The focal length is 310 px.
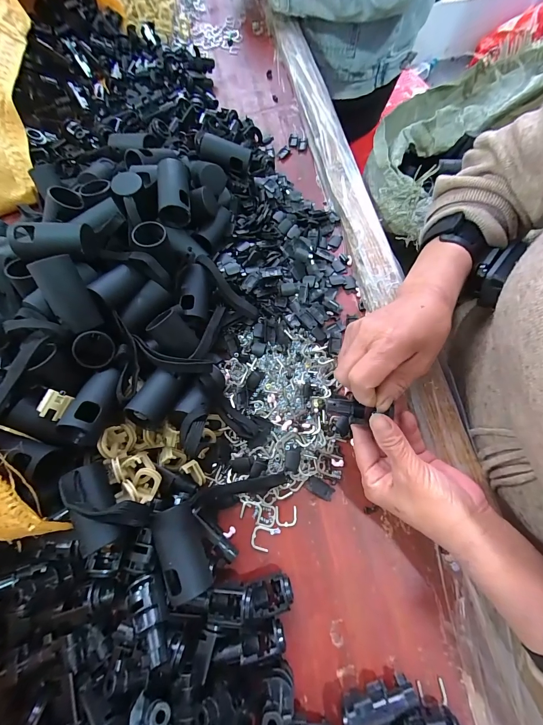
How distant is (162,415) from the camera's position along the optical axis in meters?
0.26

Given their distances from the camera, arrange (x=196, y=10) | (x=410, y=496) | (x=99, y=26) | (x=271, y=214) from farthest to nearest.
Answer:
(x=196, y=10) > (x=99, y=26) > (x=271, y=214) > (x=410, y=496)

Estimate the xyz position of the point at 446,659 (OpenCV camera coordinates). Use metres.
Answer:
(0.133, 0.226, 0.234)

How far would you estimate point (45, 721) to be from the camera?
20.4 centimetres

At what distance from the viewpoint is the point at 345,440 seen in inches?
11.64

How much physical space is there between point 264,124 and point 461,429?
502mm

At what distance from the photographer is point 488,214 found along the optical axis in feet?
0.89

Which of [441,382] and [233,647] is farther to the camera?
[441,382]

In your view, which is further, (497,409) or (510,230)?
(510,230)

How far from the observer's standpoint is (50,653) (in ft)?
0.73

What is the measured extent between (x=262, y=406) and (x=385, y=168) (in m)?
0.33

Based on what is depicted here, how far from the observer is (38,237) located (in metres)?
0.27

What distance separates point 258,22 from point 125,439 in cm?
75.5

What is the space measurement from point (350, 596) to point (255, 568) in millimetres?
81

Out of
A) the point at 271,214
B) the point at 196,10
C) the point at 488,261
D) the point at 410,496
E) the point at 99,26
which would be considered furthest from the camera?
the point at 196,10

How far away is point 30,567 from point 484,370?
40.8 centimetres

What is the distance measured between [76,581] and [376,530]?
0.25 metres

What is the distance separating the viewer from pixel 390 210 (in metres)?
0.38

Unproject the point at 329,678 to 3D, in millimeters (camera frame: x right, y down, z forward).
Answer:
(44, 240, 234)

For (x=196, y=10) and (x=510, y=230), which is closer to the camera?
(x=510, y=230)

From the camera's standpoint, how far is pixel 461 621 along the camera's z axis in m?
0.24

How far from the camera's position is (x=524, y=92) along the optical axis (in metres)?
0.47

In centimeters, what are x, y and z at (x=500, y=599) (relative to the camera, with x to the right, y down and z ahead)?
(14.7, 15.2, 19.7)
